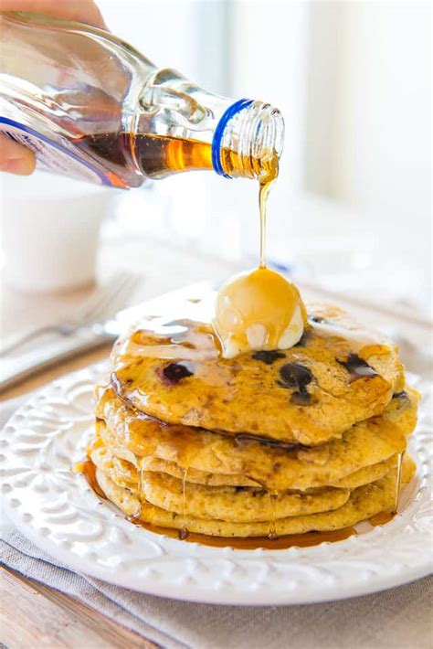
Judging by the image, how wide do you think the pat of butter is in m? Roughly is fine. The pat of butter: about 0.04 metres.
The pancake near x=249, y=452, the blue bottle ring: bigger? It's the pancake.
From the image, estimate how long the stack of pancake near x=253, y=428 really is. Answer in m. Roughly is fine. Probably 0.12 metres.
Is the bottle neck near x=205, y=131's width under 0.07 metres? yes
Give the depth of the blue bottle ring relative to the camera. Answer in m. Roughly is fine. It's roughly 0.49 metres from the lens.
